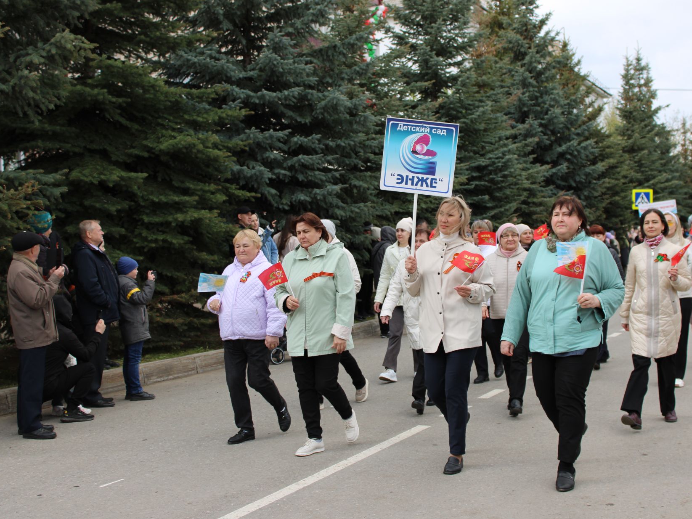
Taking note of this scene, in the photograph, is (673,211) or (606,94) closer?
(673,211)

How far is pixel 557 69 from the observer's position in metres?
29.1

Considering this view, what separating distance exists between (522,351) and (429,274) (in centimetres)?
230

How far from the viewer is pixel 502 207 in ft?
68.7

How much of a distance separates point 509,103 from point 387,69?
38.2ft

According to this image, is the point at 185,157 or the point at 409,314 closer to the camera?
the point at 409,314

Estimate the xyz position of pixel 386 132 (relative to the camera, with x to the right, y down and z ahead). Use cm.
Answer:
(41, -127, 749)

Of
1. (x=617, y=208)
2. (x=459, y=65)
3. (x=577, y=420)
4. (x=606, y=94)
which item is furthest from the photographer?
(x=606, y=94)

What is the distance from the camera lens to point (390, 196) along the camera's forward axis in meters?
17.3

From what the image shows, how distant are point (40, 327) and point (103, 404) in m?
1.58

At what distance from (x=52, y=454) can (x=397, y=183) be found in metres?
4.00

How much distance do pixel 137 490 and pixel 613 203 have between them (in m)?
30.0

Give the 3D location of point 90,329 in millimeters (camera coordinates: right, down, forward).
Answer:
(-2721, 746, 8011)

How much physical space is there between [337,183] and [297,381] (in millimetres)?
8873

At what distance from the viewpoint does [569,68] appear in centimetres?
3131

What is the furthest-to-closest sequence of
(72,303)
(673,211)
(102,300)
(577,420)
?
(673,211), (72,303), (102,300), (577,420)

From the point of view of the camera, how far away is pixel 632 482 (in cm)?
513

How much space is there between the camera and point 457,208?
221 inches

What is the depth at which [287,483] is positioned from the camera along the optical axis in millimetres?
5308

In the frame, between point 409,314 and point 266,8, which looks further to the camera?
point 266,8

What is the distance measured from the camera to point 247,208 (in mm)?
10280

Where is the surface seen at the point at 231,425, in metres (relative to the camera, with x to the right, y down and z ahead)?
(-1.10, 1.60, 7.22)

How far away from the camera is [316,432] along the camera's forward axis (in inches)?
238
